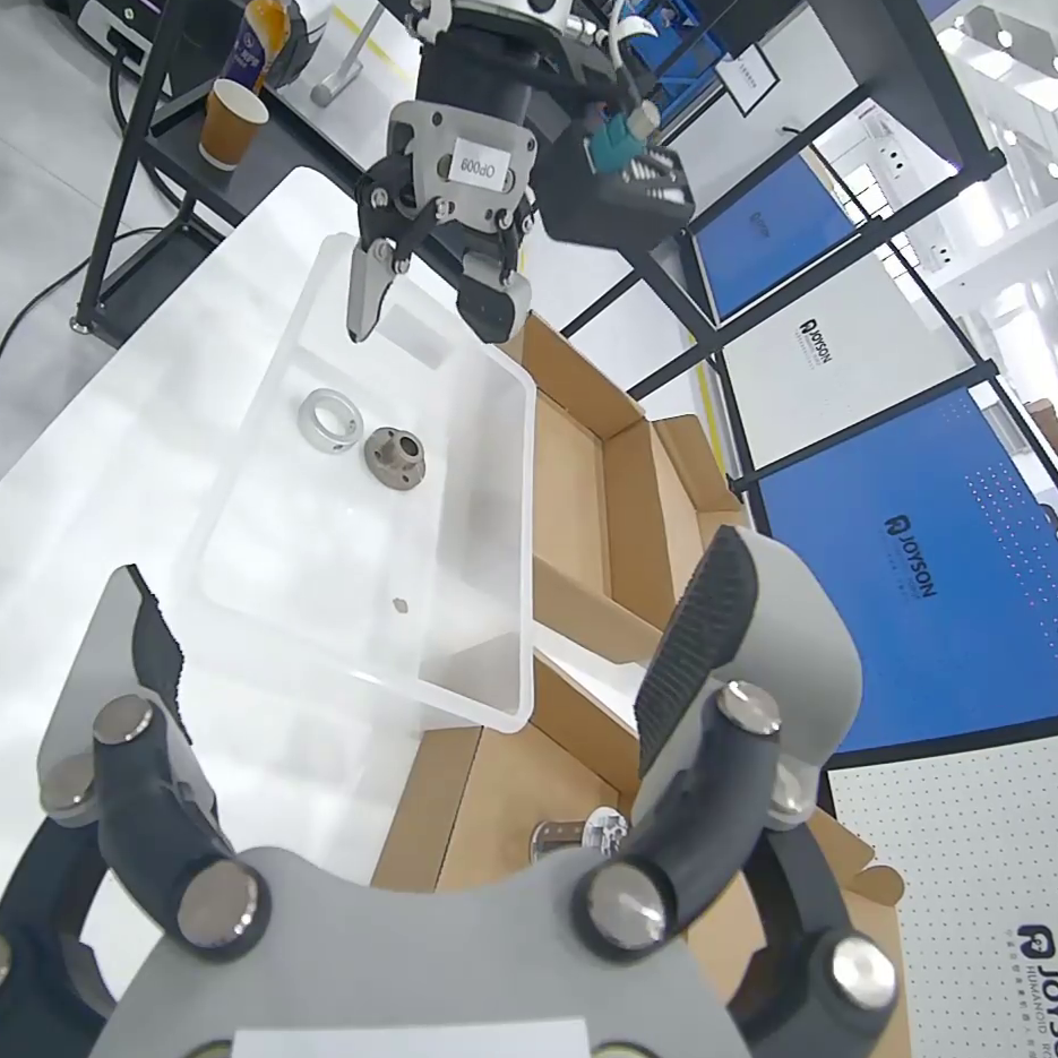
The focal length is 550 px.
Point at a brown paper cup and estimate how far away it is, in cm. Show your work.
Position in the image: (233, 111)
Opposite edges: (203, 157), (248, 89)
Size in pixels = √((248 - 203)² + (157 - 89)²) = 82 px
Actual size ≈ 11.4 cm
Depth = focal length · actual size / size in pixels = 550 · 11.4 / 82 = 76.5 cm
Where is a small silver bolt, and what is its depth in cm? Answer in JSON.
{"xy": [862, 970], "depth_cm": 5.8}
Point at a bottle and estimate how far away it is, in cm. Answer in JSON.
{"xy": [264, 28], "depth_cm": 70.1}
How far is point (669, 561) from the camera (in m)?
0.533
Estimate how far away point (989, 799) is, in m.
1.341
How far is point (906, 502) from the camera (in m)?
2.001
